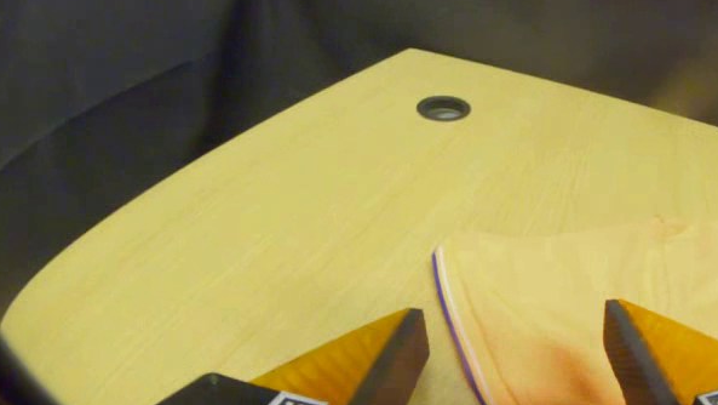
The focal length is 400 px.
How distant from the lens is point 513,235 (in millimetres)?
256

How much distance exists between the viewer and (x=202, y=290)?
0.25 m

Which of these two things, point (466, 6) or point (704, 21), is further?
point (466, 6)

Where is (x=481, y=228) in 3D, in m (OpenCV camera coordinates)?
(0.086, 0.022, 0.267)

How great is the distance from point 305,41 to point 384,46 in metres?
0.21

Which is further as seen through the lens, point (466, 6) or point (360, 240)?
point (466, 6)

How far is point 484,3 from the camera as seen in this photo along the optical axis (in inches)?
17.64

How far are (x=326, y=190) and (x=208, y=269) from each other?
0.12 metres

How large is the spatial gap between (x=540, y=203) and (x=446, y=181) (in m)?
0.08

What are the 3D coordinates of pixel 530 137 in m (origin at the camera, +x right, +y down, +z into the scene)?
(0.169, -0.072, 0.349)

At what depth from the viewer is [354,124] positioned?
0.40 meters

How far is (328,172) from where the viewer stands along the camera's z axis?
33.9 cm

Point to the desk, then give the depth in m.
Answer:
[282, 224], 0.295 m

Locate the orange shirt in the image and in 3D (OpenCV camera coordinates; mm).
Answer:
(658,283), at (181, 70, 190)

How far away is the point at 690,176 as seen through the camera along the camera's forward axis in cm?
26.6

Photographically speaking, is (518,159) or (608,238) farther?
(518,159)

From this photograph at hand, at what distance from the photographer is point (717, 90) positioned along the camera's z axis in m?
0.30

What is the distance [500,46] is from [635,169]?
295mm

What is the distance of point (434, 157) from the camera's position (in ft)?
1.12
